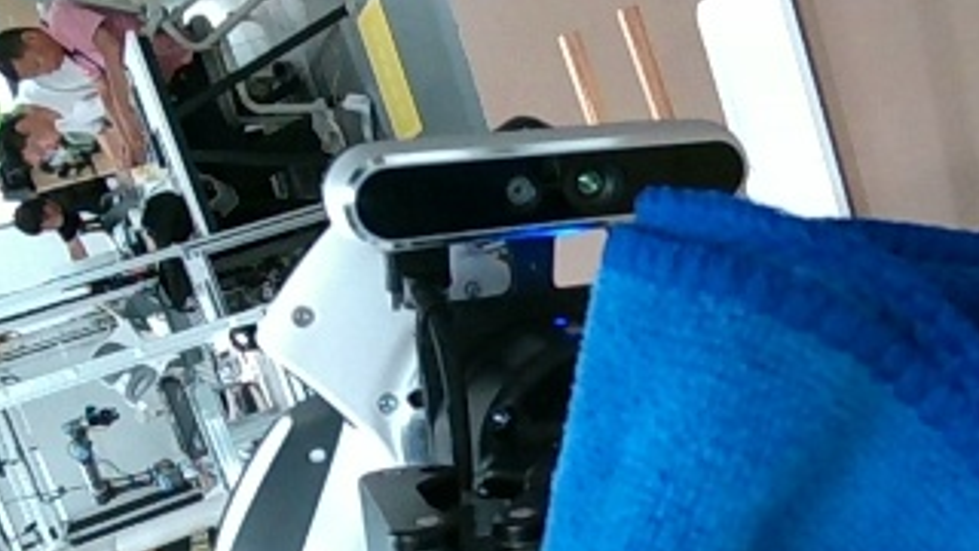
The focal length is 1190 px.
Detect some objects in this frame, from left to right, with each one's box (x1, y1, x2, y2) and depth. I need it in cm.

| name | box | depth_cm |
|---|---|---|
| wooden stick | [557, 31, 606, 126] | 78.0 |
| wooden stick | [618, 3, 673, 119] | 75.6 |

